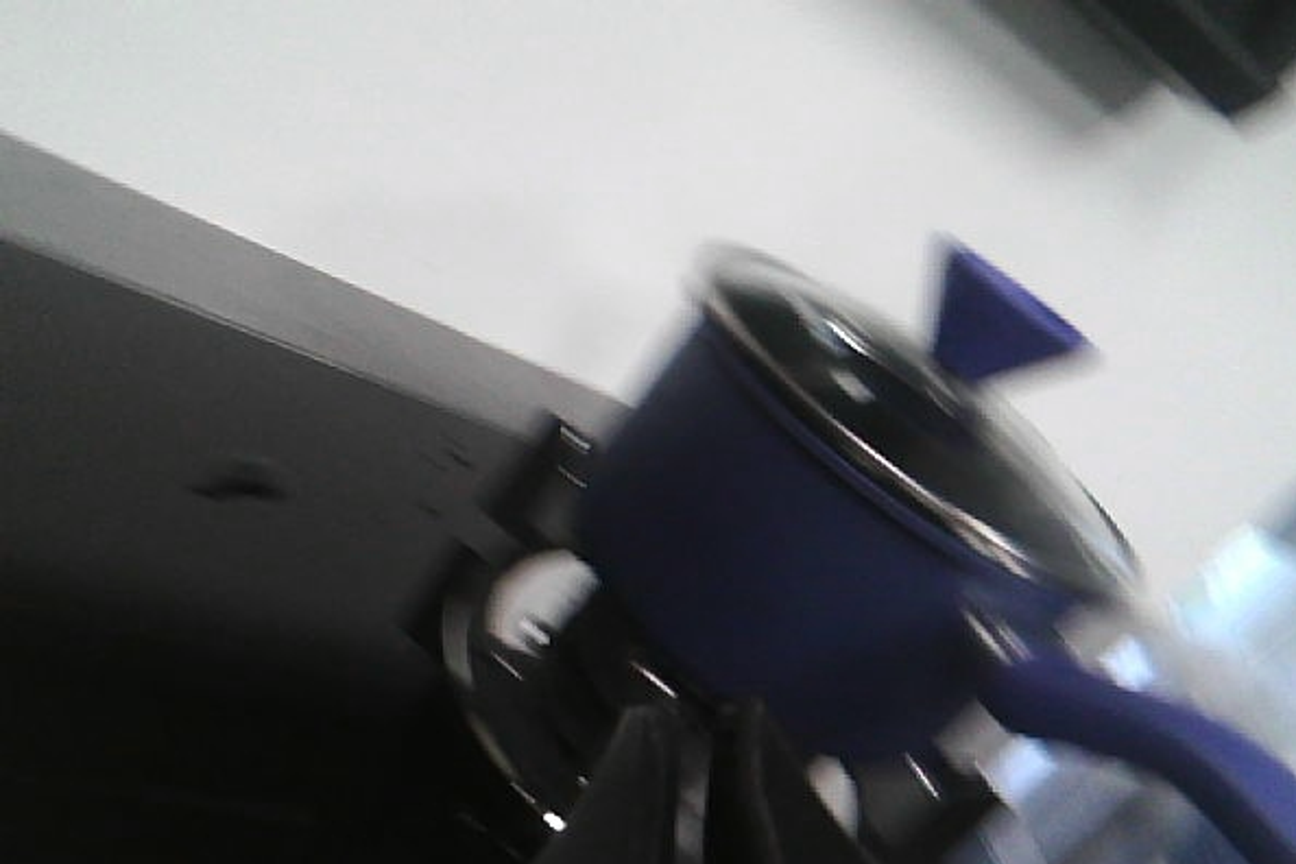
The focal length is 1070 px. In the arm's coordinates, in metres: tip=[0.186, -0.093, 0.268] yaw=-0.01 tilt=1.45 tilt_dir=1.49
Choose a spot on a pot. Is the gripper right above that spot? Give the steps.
Pot: pixel (762, 544)
Going straight down, the gripper lands: below the image
Offset right in the image ≈ 0.048 m
Offset up in the image ≈ 0.148 m
Image right, in the arm's axes = (cos(yaw), sin(yaw)) = (cos(-0.01), sin(-0.01)) = (1.000, -0.010)
Image up, in the arm's axes = (-sin(yaw), cos(yaw)) = (0.010, 1.000)
Move = offset right × image right + offset up × image up = 0.048 × (1.000, -0.010) + 0.148 × (0.010, 1.000) = (0.049, 0.148) m
Target = tip + move = (0.186, -0.093) + (0.049, 0.148) = (0.235, 0.055) m
Distance to move = √(0.049² + 0.148²) = 0.156 m
Lined up (within 0.02 m)? 0.156 ≥ 0.02, so no
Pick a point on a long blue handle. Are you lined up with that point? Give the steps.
Long blue handle: pixel (1179, 756)
Going straight down, the gripper lands: below the image
Offset right in the image ≈ 0.125 m
Offset up in the image ≈ 0.084 m
Image right, in the arm's axes = (cos(yaw), sin(yaw)) = (cos(-0.01), sin(-0.01)) = (1.000, -0.010)
Image up, in the arm's axes = (-sin(yaw), cos(yaw)) = (0.010, 1.000)
Move = offset right × image right + offset up × image up = 0.125 × (1.000, -0.010) + 0.084 × (0.010, 1.000) = (0.126, 0.083) m
Target = tip + move = (0.186, -0.093) + (0.126, 0.083) = (0.312, -0.010) m
Distance to move = √(0.126² + 0.083²) = 0.151 m
Lined up (within 0.02 m)? 0.151 ≥ 0.02, so no
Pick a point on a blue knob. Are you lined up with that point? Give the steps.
Blue knob: pixel (1002, 315)
Going straight down, the gripper lands: below the image
Offset right in the image ≈ 0.087 m
Offset up in the image ≈ 0.206 m
Image right, in the arm's axes = (cos(yaw), sin(yaw)) = (cos(-0.01), sin(-0.01)) = (1.000, -0.010)
Image up, in the arm's axes = (-sin(yaw), cos(yaw)) = (0.010, 1.000)
Move = offset right × image right + offset up × image up = 0.087 × (1.000, -0.010) + 0.206 × (0.010, 1.000) = (0.089, 0.205) m
Target = tip + move = (0.186, -0.093) + (0.089, 0.205) = (0.275, 0.112) m
Distance to move = √(0.089² + 0.205²) = 0.223 m
Lined up (within 0.02 m)? 0.223 ≥ 0.02, so no
